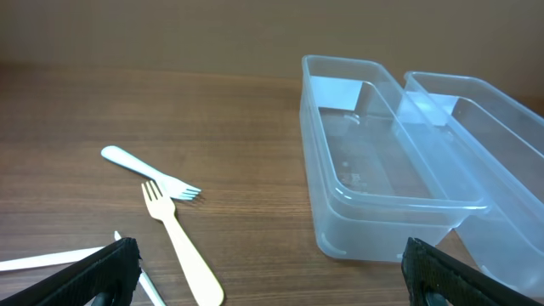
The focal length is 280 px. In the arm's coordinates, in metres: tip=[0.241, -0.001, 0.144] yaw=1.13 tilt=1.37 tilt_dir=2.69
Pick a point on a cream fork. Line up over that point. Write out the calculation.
Cream fork: at (205, 286)
Spot straight below the gripper: below the image
Error right in the image ≈ -0.043 m
Error up in the image ≈ 0.063 m
Image right, in the arm's axes = (cos(yaw), sin(yaw)) = (cos(1.13), sin(1.13)) = (0.427, 0.904)
Image up, in the arm's axes = (-sin(yaw), cos(yaw)) = (-0.904, 0.427)
Move = error right × image right + error up × image up = -0.043 × (0.427, 0.904) + 0.063 × (-0.904, 0.427) = (-0.075, -0.012) m
New position = tip + move = (0.241, -0.001) + (-0.075, -0.012) = (0.166, -0.013) m
Length of the move = √((-0.075)² + (-0.012)²) = 0.076 m
Lined up already (within 0.02 m)? 0.076 ≥ 0.02, so no
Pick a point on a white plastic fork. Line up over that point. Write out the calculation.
White plastic fork: at (180, 190)
Spot straight below the gripper: below the image
Error right in the image ≈ -0.093 m
Error up in the image ≈ 0.171 m
Image right, in the arm's axes = (cos(yaw), sin(yaw)) = (cos(1.13), sin(1.13)) = (0.427, 0.904)
Image up, in the arm's axes = (-sin(yaw), cos(yaw)) = (-0.904, 0.427)
Move = error right × image right + error up × image up = -0.093 × (0.427, 0.904) + 0.171 × (-0.904, 0.427) = (-0.194, -0.011) m
New position = tip + move = (0.241, -0.001) + (-0.194, -0.011) = (0.047, -0.012) m
Length of the move = √((-0.194)² + (-0.011)²) = 0.194 m
Lined up already (within 0.02 m)? 0.194 ≥ 0.02, so no
